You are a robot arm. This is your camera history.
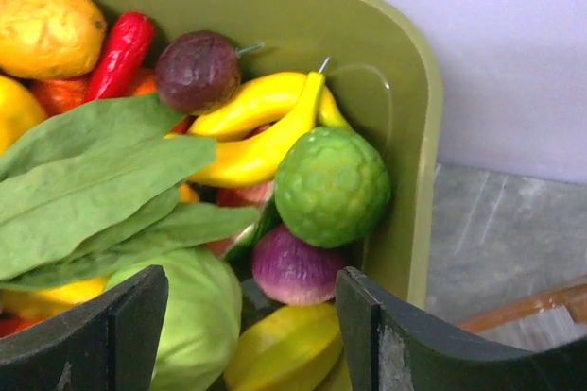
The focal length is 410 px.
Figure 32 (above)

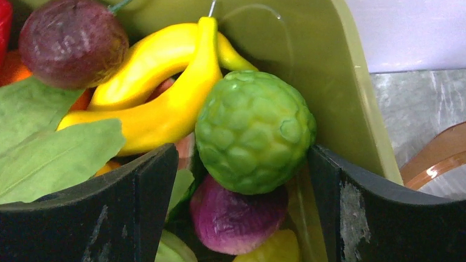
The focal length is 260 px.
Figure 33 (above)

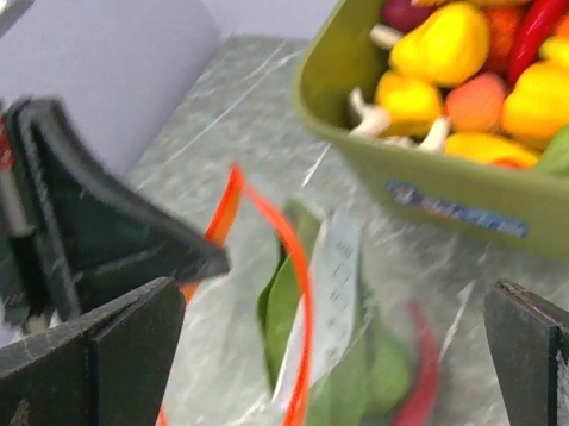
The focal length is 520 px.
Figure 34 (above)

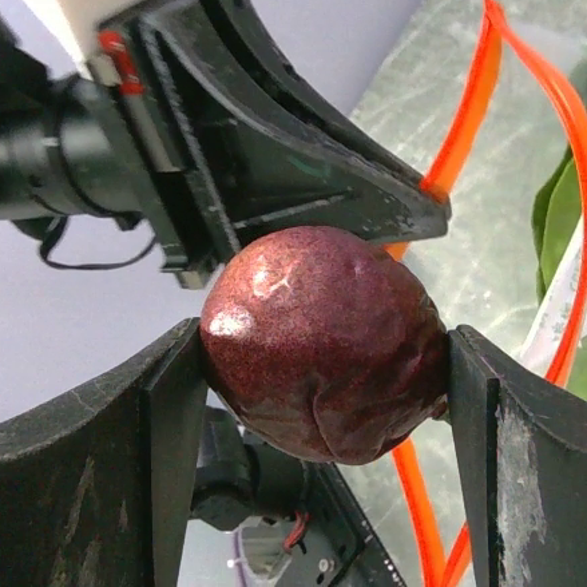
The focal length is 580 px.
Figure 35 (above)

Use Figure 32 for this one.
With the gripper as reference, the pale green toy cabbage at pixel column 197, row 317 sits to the left.
